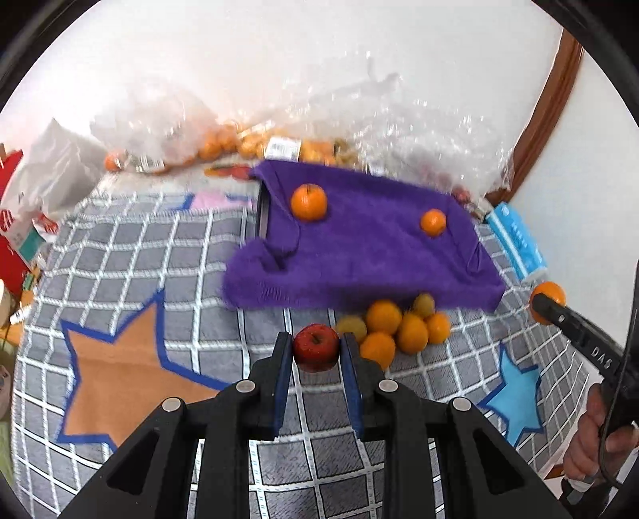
Estimate the distance from the camera to the purple towel at pixel (367, 256). No need to be exact. Say it as you would aloud.
Answer: two hundred seventy-nine millimetres
Estimate how far the surface at (235, 143) lies from the purple towel at pixel (367, 256) in the physical scene. No need to be exact. Say it as you would aloud.
Answer: two hundred eighty-nine millimetres
Which is the more distant of the small red apple at pixel (316, 347) and the checked blanket at pixel (131, 256)?
Answer: the checked blanket
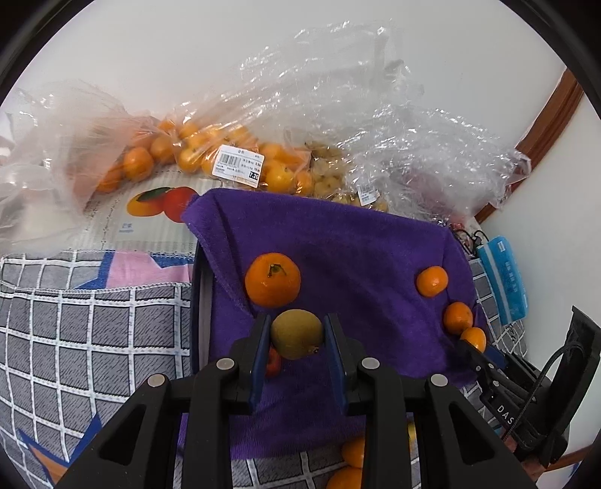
Estimate the distance from the camera to the yellow-green round fruit at pixel (296, 334). No need to be exact. Say it as you would aloud.
Answer: one hundred ten millimetres
Estimate how far the yellow-green round fruit at pixel (296, 334) lies from the small red fruit at pixel (274, 363) in the physical scene. No need to be exact. Say it as you would aloud.
Answer: fifty-two millimetres
Which is the more distant of the purple towel at pixel (349, 245) and the small red fruit at pixel (274, 363)?
Answer: the purple towel
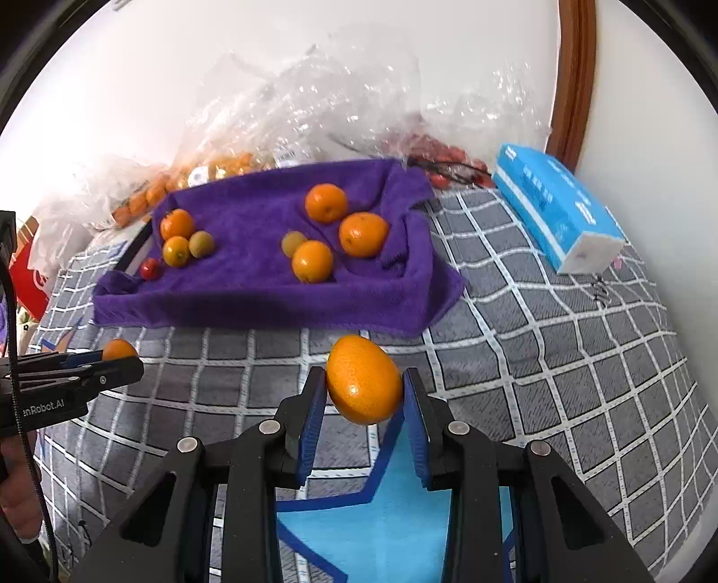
Estimate the distance from the camera to the blue tissue pack at pixel (557, 210). No need to be exact. Say it as you would aloud.
Answer: one hundred ninety-one millimetres
Estimate how far the blue tissue pack at pixel (557, 210) lies from the surface at (353, 346) in the physical scene. No need to be exact. Say it as you would aloud.
Answer: two hundred fifteen millimetres
Which is the more distant of the surface at (562, 285) and the surface at (353, 346)?
Answer: the surface at (562, 285)
